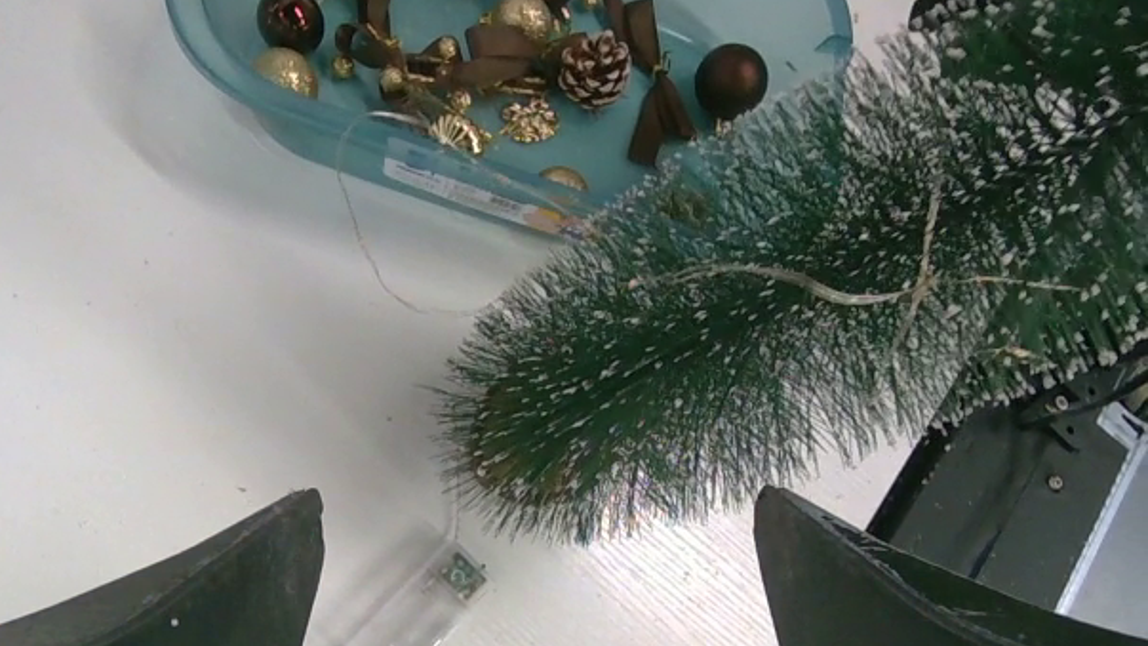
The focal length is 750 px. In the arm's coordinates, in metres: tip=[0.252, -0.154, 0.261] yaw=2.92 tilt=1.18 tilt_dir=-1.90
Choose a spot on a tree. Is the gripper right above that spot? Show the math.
Tree: pixel (905, 248)
Where the gripper would land: (427, 584)
Error right in the picture: about 0.095 m
Error up in the picture: about 0.066 m
Picture right, in the arm's axes = (cos(yaw), sin(yaw)) = (cos(2.92), sin(2.92)) = (-0.976, 0.220)
Picture up, in the arm's axes = (-sin(yaw), cos(yaw)) = (-0.220, -0.976)
Move = error right * picture right + error up * picture up = 0.095 * (-0.976, 0.220) + 0.066 * (-0.220, -0.976) = (-0.107, -0.044) m
Target = tip + move = (0.252, -0.154) + (-0.107, -0.044) = (0.145, -0.198) m
Distance to move = sqrt((-0.107)^2 + (-0.044)^2) = 0.116 m
Lined up (within 0.02 m)? 0.116 >= 0.02, so no
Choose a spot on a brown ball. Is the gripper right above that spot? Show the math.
Brown ball: pixel (732, 77)
Where the gripper would land: (427, 584)
Error right in the picture: about 0.180 m
Error up in the picture: about 0.318 m
Picture right, in the arm's axes = (cos(yaw), sin(yaw)) = (cos(2.92), sin(2.92)) = (-0.976, 0.220)
Picture up, in the arm's axes = (-sin(yaw), cos(yaw)) = (-0.220, -0.976)
Move = error right * picture right + error up * picture up = 0.180 * (-0.976, 0.220) + 0.318 * (-0.220, -0.976) = (-0.246, -0.271) m
Target = tip + move = (0.252, -0.154) + (-0.246, -0.271) = (0.006, -0.425) m
Distance to move = sqrt((-0.246)^2 + (-0.271)^2) = 0.366 m
Lined up (within 0.02 m)? 0.366 >= 0.02, so no
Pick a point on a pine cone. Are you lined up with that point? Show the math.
Pine cone: pixel (596, 65)
Where the gripper would land: (427, 584)
Error right in the picture: about 0.088 m
Error up in the picture: about 0.308 m
Picture right, in the arm's axes = (cos(yaw), sin(yaw)) = (cos(2.92), sin(2.92)) = (-0.976, 0.220)
Picture up, in the arm's axes = (-sin(yaw), cos(yaw)) = (-0.220, -0.976)
Move = error right * picture right + error up * picture up = 0.088 * (-0.976, 0.220) + 0.308 * (-0.220, -0.976) = (-0.154, -0.281) m
Target = tip + move = (0.252, -0.154) + (-0.154, -0.281) = (0.098, -0.435) m
Distance to move = sqrt((-0.154)^2 + (-0.281)^2) = 0.320 m
Lined up (within 0.02 m)? 0.320 >= 0.02, so no
